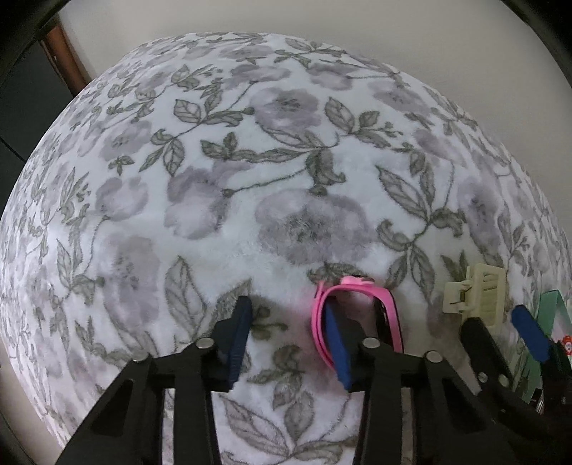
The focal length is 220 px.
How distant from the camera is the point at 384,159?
155mm

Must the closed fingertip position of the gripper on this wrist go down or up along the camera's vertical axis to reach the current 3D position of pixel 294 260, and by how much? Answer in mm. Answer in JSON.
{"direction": "up", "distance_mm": 26}

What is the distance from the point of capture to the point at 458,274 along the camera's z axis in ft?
0.428

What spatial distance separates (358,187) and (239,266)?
0.321 ft

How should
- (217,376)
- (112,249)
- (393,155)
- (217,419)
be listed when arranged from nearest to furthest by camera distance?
(217,376)
(217,419)
(112,249)
(393,155)

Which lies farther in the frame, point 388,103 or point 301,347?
point 388,103

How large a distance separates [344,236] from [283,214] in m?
0.042

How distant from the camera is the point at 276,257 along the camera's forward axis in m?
0.133

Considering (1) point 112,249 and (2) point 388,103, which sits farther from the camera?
(2) point 388,103

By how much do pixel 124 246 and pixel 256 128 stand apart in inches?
5.45

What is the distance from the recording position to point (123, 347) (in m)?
0.112

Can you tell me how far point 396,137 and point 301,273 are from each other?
5.92 inches

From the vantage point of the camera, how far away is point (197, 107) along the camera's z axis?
172 millimetres

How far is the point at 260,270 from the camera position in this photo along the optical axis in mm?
130

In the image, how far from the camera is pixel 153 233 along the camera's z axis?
0.135 m

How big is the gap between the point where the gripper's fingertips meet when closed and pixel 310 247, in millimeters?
38

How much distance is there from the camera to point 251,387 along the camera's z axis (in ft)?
0.362

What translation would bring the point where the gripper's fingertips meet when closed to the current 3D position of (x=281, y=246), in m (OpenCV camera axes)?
(-0.002, -0.034, 0.004)

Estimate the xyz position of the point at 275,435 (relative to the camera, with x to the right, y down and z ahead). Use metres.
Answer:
(-0.006, 0.120, 0.101)

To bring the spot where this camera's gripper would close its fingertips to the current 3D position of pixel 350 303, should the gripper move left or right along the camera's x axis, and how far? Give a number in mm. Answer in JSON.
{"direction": "right", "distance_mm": 40}

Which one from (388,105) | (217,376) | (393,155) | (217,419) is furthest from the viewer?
(388,105)

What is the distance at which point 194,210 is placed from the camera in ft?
0.461

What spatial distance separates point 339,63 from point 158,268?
0.295 meters

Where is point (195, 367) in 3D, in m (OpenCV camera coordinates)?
(-0.030, 0.041, 0.062)

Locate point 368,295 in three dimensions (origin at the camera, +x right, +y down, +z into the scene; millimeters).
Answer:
(48, 28, 118)

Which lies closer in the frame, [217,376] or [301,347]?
[217,376]

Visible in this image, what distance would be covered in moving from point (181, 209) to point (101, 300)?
0.096 meters
